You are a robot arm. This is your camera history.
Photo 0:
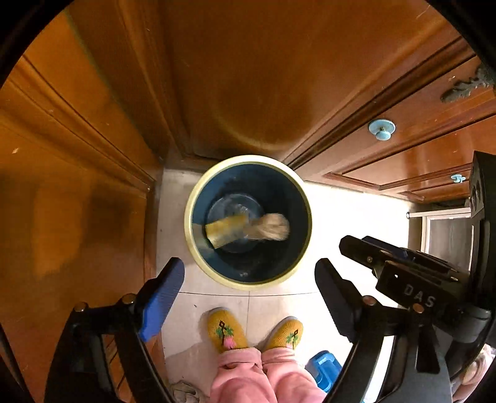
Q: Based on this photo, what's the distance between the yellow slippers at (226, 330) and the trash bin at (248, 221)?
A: 32.4 centimetres
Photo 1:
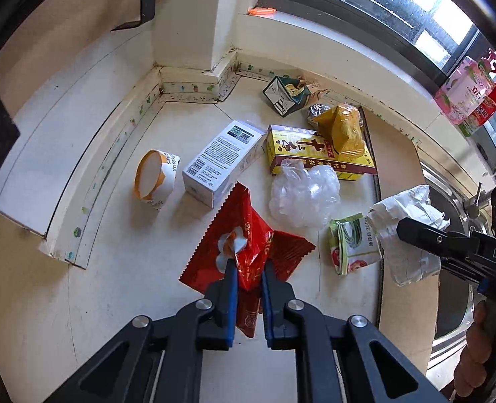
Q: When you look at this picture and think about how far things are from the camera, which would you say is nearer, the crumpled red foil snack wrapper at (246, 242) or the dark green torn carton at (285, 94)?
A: the crumpled red foil snack wrapper
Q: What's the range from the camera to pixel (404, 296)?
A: 18.5 centimetres
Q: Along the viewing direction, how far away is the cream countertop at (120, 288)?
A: 14.9 centimetres
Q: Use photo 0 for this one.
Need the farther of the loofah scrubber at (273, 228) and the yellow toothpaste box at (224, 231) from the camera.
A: the yellow toothpaste box
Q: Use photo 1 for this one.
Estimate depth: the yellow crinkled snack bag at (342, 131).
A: 19.4 centimetres
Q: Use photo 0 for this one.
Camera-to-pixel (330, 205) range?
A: 61.4 centimetres
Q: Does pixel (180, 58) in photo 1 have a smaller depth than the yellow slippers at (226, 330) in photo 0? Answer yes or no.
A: yes
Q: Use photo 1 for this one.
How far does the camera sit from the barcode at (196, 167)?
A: 17.5 centimetres
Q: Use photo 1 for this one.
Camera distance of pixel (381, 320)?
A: 16.8 centimetres
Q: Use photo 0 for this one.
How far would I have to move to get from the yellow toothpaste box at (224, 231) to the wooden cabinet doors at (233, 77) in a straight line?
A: 39.3 centimetres
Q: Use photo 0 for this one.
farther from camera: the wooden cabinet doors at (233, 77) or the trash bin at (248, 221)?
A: the trash bin
